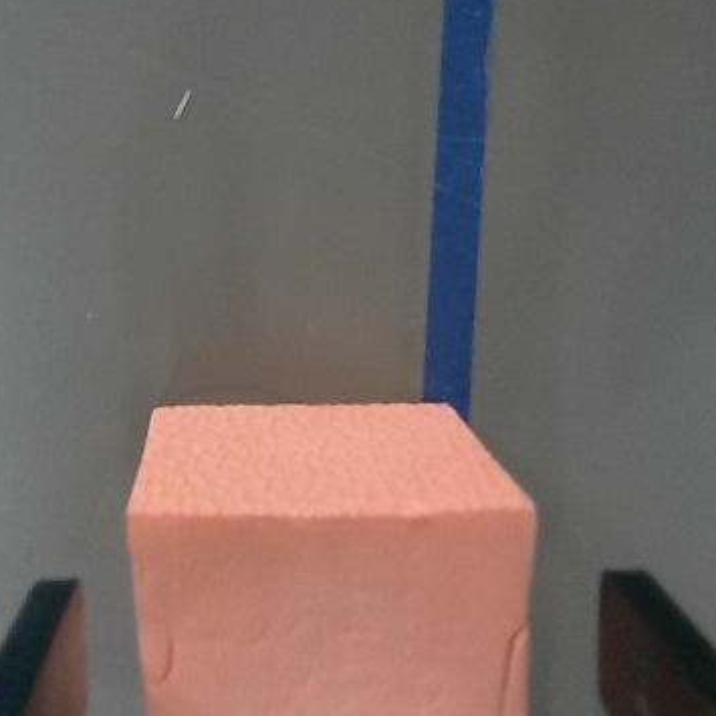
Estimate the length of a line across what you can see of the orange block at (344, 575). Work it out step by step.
Real size ≈ 6.1 cm
Edge pixels: (134, 575), (529, 575)
Size in pixels = 529 - 134 = 395 px
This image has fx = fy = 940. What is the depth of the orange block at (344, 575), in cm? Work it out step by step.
Depth = focal length · real size / size in pixels = 940 · 6.1 / 395 = 14.5 cm
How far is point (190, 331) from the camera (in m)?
0.20
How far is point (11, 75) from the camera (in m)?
0.19
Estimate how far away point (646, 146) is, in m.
0.20
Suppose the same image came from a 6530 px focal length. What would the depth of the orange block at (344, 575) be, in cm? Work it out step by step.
Depth = focal length · real size / size in pixels = 6530 · 6.1 / 395 = 100.8 cm
